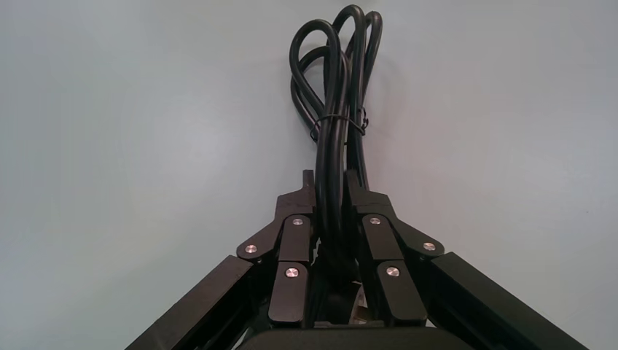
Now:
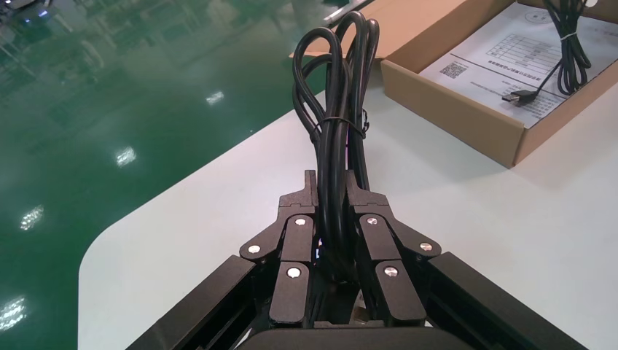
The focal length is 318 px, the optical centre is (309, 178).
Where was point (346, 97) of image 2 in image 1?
moved
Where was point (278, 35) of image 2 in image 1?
out of view
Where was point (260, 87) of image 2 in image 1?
out of view
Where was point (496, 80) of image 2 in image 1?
out of view
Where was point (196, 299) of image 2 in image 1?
on the gripper
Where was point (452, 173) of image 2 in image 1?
out of view
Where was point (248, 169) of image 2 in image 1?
out of view
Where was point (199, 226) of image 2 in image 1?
out of view
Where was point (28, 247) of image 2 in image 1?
out of view
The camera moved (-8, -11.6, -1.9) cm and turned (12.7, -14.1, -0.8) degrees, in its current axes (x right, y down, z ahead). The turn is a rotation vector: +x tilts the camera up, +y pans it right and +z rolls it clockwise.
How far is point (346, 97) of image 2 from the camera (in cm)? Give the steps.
In image 1: it moved, so can't triangulate
Depth by eye ≈ 15.8 cm
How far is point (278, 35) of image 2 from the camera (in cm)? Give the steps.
In image 1: out of view, so can't triangulate
Depth by eye ≈ 61.6 cm
